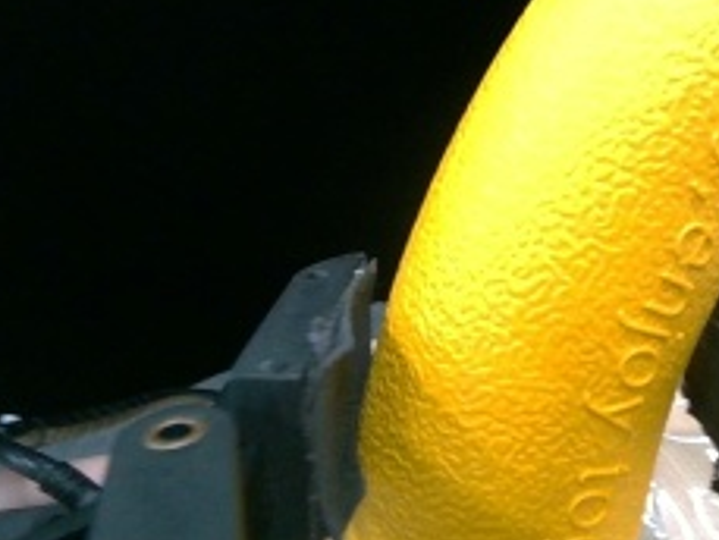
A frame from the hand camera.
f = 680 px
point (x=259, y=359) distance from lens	8 cm
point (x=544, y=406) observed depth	8 cm
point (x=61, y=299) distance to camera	117 cm
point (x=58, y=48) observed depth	95 cm
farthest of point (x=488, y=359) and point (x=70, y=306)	Point (x=70, y=306)
